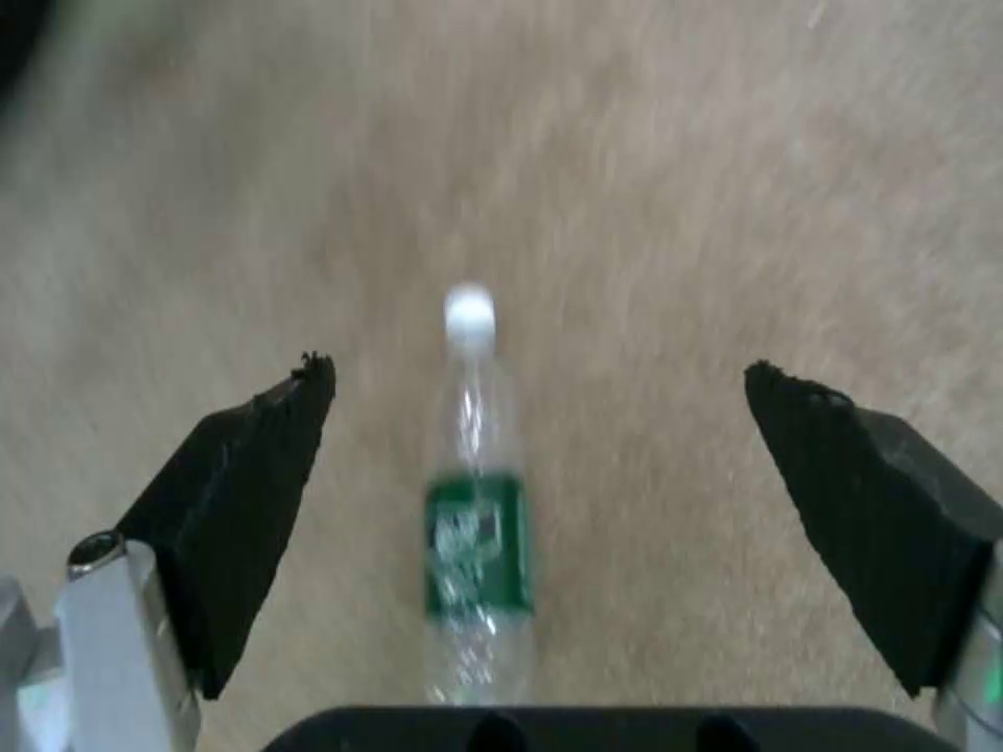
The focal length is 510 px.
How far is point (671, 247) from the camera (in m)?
0.353
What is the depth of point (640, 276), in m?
0.347
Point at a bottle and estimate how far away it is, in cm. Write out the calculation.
Pixel: (479, 588)
Opposite edges: (426, 495), (523, 494)
Apparent size = √((523 − 426)² + (495 − 494)²) = 97 px
Real size ≈ 5.0 cm
Depth = focal length × real size / apparent size = 510 × 5.0 / 97 = 26.3 cm
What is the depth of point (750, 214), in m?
0.359
